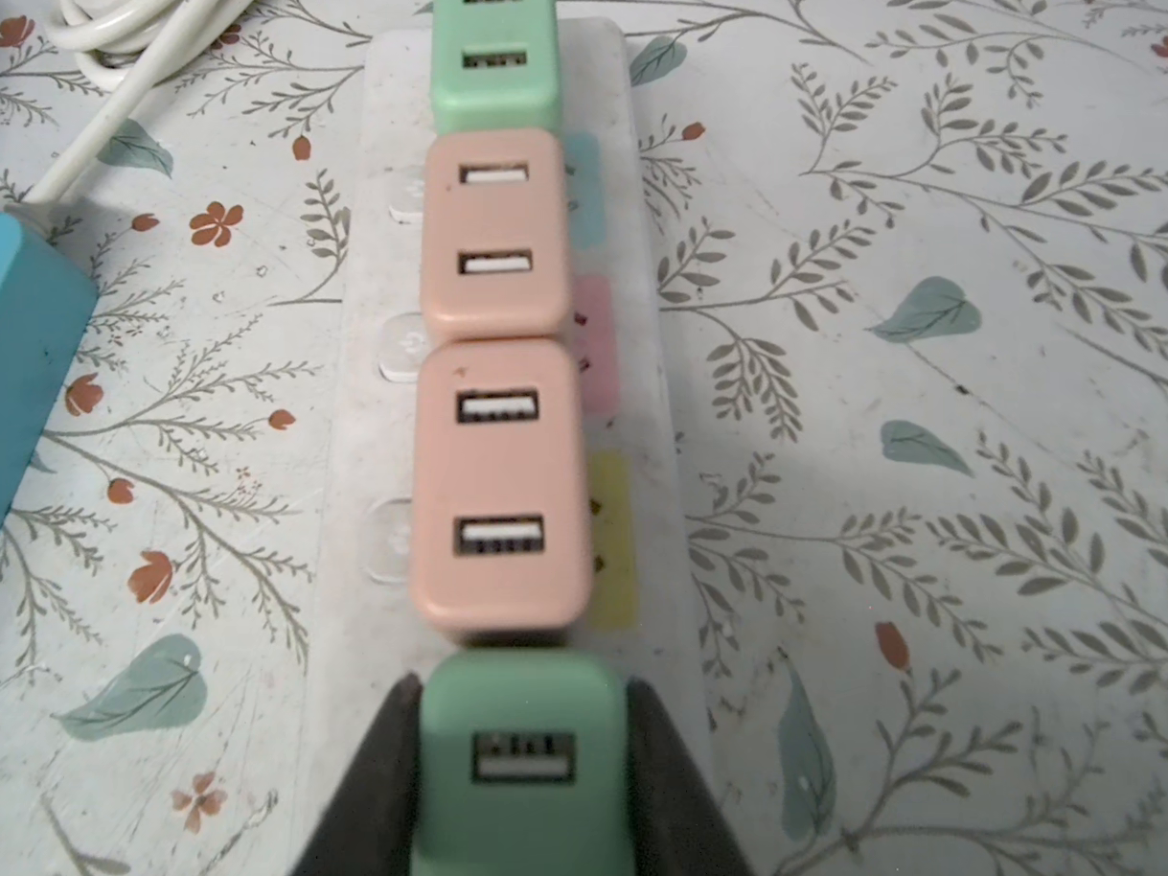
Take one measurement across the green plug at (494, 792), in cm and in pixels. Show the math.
Actual span ≈ 2.5 cm
Endpoints: (420, 792), (628, 792)
Span in pixels = 628 - 420 = 208 px
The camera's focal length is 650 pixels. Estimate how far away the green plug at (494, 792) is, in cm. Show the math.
Distance = focal length · actual span / span in pixels = 650 · 2.5 / 208 = 7.8 cm
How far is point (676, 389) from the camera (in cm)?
17.9
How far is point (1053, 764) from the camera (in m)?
0.141
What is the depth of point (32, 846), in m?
0.141
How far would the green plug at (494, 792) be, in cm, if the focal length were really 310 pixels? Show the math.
Distance = focal length · actual span / span in pixels = 310 · 2.5 / 208 = 3.7 cm
